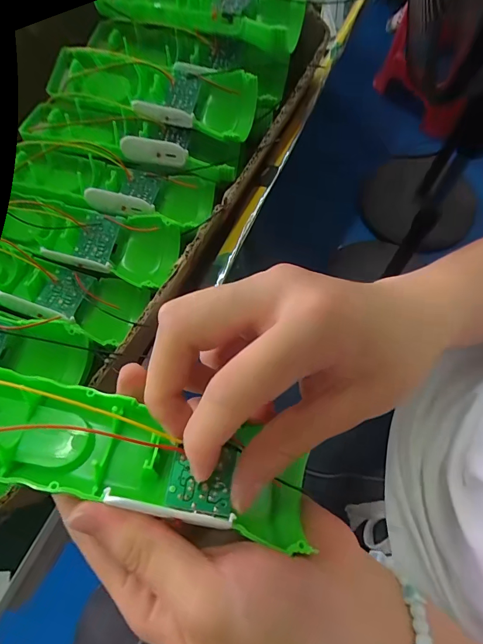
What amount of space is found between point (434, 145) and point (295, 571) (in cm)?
138.1

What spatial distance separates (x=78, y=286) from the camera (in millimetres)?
255

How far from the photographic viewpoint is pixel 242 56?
0.980ft

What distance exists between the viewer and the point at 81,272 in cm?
26.3

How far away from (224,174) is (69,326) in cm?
15.9

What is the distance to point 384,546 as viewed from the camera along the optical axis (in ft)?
1.057

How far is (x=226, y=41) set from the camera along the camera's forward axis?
11.46 inches

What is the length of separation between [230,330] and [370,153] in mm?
1427

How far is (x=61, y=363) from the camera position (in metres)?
0.225

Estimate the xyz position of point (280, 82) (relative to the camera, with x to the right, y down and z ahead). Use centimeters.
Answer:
(3.2, -19.7, 30.8)

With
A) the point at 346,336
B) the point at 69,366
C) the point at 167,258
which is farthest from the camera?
the point at 167,258

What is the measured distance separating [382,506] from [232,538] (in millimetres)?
236

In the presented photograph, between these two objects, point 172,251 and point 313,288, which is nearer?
point 313,288

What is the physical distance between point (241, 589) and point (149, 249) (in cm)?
21.5

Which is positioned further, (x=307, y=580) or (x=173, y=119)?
(x=173, y=119)

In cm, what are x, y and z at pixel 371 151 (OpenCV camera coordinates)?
(46.1, -60.7, 133.9)

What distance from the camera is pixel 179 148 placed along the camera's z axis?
0.896 ft

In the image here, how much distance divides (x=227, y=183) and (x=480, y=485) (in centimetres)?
28.8

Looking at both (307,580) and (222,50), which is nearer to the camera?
(307,580)

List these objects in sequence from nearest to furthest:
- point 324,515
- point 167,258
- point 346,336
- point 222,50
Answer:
point 346,336 → point 324,515 → point 167,258 → point 222,50

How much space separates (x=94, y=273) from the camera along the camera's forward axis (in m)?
0.264

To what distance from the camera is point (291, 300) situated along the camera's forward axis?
135 mm

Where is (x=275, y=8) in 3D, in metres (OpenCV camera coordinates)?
(0.026, -0.240, 0.288)
